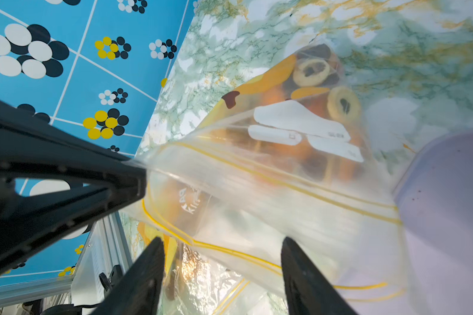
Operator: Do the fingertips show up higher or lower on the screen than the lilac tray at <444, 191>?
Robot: Lower.
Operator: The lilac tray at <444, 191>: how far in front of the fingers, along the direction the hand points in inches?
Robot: 1.8 inches.
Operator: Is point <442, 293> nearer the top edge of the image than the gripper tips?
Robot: No.
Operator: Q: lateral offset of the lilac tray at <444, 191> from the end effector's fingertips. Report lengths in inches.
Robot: 6.2 inches right.
